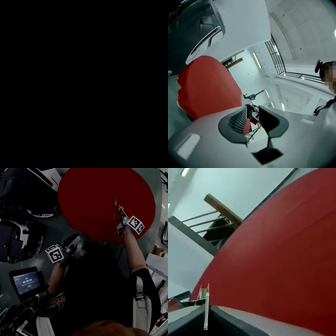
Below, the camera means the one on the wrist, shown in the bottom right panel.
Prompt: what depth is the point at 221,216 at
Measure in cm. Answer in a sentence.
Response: The point at 221,216 has a depth from the camera of 239.7 cm.

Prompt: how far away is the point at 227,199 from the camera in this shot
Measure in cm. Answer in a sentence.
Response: From where the picture was taken, the point at 227,199 is about 325.1 cm away.

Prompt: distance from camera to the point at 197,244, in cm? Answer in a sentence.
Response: The camera sees the point at 197,244 at a depth of 109.5 cm.

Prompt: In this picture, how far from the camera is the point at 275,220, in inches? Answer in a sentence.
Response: The camera sees the point at 275,220 at a depth of 19.3 in.

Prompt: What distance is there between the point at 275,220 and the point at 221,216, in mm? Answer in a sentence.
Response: A string stretched from the point at 275,220 to the point at 221,216 would measure 2132 mm.

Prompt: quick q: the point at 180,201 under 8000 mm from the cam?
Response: yep

